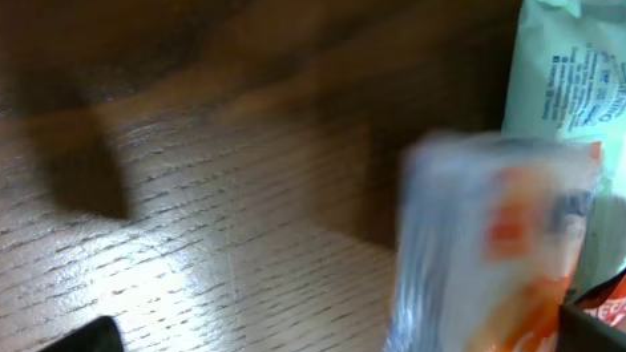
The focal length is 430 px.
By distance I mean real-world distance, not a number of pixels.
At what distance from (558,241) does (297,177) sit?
0.072m

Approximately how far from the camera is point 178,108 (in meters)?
0.115

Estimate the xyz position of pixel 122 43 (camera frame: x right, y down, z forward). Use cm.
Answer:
(-4.6, -3.2, 10.7)

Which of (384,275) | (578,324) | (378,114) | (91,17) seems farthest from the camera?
(384,275)

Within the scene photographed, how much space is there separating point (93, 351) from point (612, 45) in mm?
146

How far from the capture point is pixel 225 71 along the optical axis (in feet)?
0.380

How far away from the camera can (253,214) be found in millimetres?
131

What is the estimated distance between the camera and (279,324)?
14.6 centimetres

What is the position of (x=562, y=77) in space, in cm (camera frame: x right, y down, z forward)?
(6.7, -2.6, 11.4)

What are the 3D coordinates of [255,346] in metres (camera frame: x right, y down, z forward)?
(-0.019, 0.058, 0.146)

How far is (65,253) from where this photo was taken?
4.67 inches

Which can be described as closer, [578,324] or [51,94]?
[578,324]

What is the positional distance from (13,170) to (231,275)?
2.53 inches

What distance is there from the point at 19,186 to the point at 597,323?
0.445 feet

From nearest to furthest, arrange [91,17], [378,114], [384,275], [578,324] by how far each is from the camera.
[578,324]
[91,17]
[378,114]
[384,275]

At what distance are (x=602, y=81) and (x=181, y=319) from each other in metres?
0.141

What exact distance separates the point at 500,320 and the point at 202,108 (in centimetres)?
9.0

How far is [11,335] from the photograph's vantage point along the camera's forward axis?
12.1 cm

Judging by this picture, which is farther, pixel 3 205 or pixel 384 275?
pixel 384 275

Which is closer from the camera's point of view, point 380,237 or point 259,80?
point 259,80

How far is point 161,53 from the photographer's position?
0.110 meters

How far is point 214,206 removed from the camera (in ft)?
0.415

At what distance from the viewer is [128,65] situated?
0.109m
